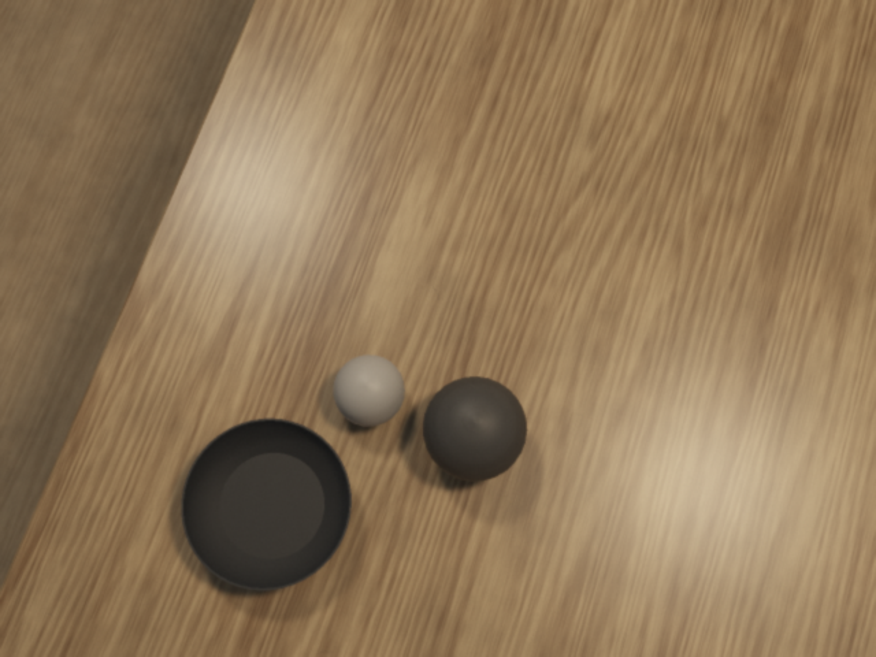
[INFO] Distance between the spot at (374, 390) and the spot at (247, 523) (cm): 10
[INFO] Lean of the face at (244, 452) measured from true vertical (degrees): 56
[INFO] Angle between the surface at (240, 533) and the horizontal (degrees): 0
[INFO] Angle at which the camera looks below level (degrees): 76
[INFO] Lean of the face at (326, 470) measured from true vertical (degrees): 51
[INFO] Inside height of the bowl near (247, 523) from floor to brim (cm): 2
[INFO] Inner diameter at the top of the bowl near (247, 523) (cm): 9
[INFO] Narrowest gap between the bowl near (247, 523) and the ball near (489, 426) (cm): 4
